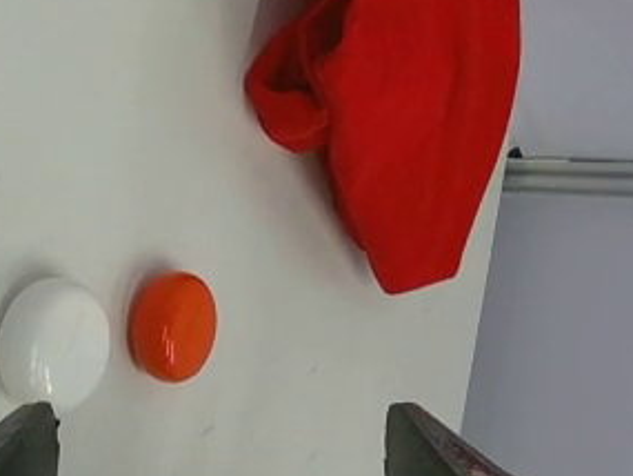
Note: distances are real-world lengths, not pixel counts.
Q1. How far is pixel (54,94) from pixel (18,448)?
A1. 22.4 cm

Q2. How much farther into the scene does pixel (54,94) lie than pixel (18,448)?
A2. 20.1 cm

Q3. Is pixel (147,336) more distant from the camera than 70 cm?
A3. no

